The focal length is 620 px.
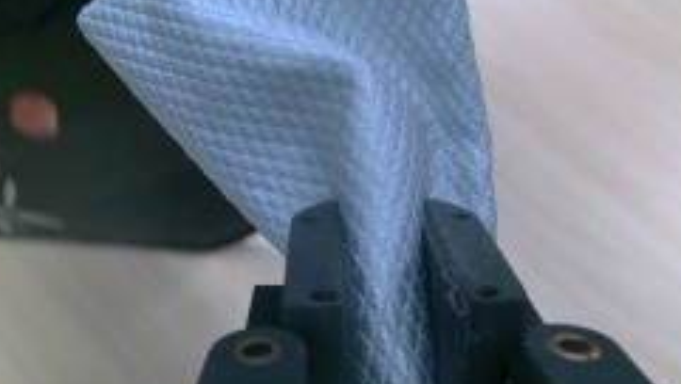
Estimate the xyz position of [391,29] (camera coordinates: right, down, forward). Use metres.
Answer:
(0.010, -0.032, 0.124)

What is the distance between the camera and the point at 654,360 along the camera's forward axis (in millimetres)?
264

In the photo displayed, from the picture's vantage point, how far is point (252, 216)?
0.118 m

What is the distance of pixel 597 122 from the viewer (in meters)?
0.322

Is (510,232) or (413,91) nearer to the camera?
(413,91)

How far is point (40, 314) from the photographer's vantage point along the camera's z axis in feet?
0.820

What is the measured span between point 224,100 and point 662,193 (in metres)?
0.263

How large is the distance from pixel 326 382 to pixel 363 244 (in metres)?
0.025

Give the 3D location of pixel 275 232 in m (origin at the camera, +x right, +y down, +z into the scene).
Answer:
(-0.012, 0.008, 0.114)

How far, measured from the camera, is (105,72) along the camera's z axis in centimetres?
18.6

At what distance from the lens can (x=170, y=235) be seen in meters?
0.255

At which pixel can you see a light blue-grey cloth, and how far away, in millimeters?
[323,60], 107 millimeters

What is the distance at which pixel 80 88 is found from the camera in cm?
19.1

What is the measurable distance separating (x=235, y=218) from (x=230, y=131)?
0.134m

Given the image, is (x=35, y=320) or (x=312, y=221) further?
(x=35, y=320)

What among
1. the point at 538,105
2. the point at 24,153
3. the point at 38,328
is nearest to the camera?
the point at 24,153

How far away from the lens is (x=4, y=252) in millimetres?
261

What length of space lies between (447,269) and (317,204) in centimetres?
3.0
